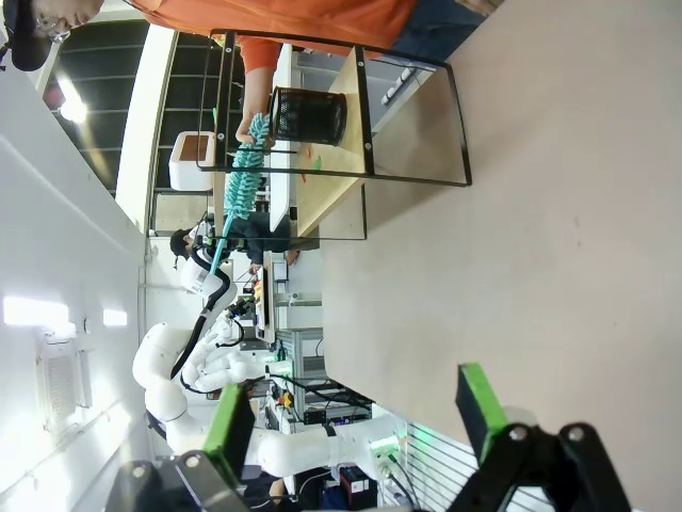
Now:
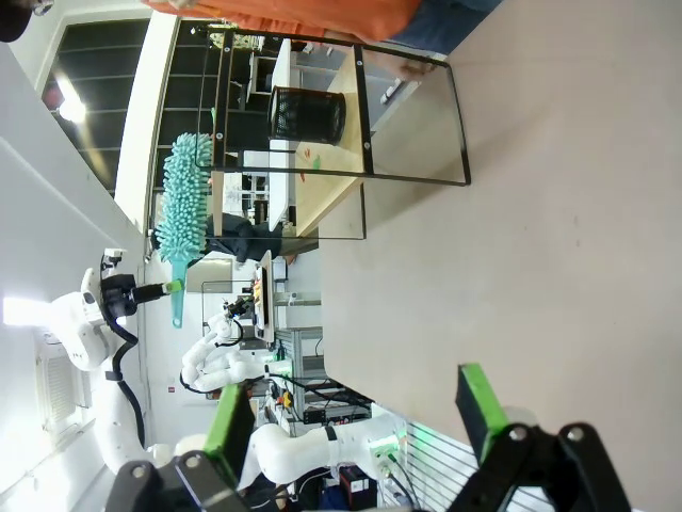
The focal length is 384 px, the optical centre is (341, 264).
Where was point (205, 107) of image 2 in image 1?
[206, 107]
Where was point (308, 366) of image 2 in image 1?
[309, 366]
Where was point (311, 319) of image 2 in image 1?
[312, 320]
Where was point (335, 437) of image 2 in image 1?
[335, 437]
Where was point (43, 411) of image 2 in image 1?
[43, 410]
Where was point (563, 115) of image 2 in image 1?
[563, 116]
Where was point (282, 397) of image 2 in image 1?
[283, 397]
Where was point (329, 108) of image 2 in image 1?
[330, 109]
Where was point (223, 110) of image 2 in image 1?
[224, 111]
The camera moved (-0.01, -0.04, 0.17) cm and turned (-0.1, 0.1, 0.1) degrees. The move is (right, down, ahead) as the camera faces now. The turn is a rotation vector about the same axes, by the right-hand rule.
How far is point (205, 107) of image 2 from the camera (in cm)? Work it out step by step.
Same point in image 1: (206, 107)
Lens distortion: too large to triangulate
Depth ≈ 546.3 cm
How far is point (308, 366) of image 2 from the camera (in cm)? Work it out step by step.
Same point in image 1: (309, 366)
Lens distortion: small
With the camera's turn undone = (309, 366) rotated by (0.1, -0.1, -0.1) degrees = (309, 365)
Shift in x = 309 - 308 = 1 px, too small to triangulate
Depth ≈ 251.1 cm
